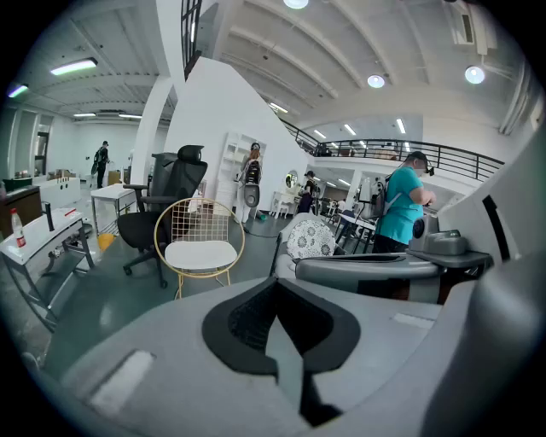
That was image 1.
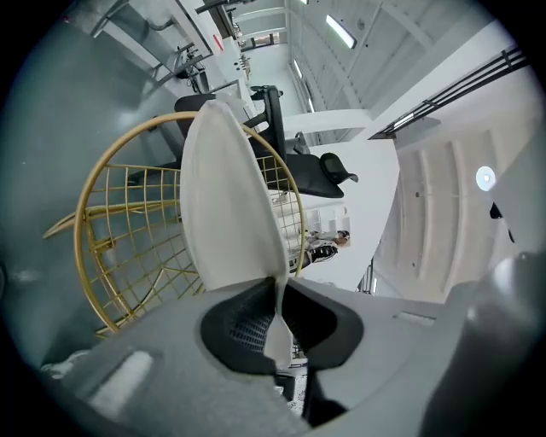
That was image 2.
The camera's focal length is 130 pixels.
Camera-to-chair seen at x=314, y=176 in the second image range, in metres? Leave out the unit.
0.70

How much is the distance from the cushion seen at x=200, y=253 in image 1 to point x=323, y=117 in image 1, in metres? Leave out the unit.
5.75

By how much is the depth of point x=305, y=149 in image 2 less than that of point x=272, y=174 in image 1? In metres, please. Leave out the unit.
2.06

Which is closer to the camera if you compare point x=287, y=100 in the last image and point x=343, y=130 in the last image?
point x=343, y=130 in the last image

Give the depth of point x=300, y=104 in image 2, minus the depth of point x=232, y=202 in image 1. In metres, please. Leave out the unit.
1.12

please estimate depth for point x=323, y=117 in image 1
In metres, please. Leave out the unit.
4.08

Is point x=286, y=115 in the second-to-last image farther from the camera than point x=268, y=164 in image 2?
yes

